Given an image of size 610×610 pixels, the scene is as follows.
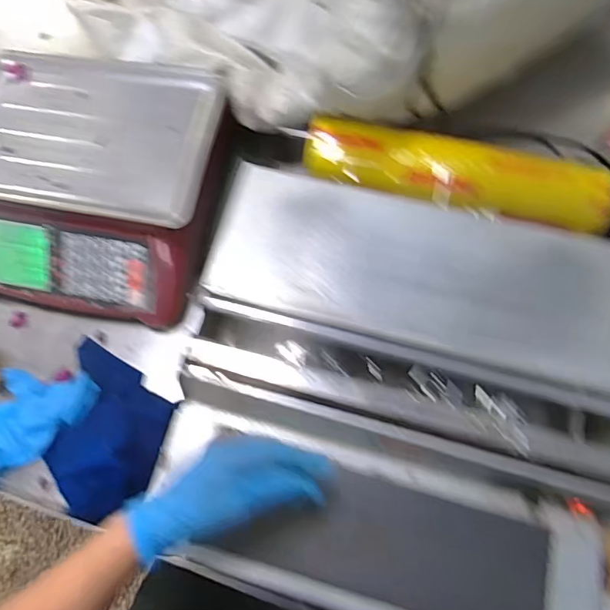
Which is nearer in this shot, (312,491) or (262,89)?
(312,491)

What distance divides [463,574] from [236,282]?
1.290 ft

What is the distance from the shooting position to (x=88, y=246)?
57.7 cm

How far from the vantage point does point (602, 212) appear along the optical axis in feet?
1.898

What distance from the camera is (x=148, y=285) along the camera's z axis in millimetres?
587

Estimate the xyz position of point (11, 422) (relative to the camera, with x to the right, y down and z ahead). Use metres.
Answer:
(-0.374, 0.149, 0.558)

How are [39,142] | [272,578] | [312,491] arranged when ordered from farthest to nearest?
[39,142] > [272,578] > [312,491]

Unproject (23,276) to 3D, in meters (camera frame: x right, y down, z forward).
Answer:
(-0.373, -0.038, 0.585)

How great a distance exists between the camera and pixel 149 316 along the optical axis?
1.986 ft

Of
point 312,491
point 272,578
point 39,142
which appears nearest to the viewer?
point 312,491

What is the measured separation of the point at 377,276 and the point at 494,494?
0.906ft

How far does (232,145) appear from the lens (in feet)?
2.200

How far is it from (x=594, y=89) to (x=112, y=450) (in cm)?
104.1

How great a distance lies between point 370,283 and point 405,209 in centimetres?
10.1

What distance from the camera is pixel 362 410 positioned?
1.602 feet

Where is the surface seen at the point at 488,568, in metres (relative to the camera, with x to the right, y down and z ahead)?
(0.186, 0.273, 0.497)

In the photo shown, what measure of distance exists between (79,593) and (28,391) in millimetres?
321

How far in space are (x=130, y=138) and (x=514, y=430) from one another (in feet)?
1.858

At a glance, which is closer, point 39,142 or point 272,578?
point 272,578

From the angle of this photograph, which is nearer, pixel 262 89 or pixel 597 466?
pixel 597 466

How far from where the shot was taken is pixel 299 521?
1.659ft

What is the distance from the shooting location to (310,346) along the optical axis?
0.528 metres

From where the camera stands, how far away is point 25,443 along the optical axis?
0.554 meters
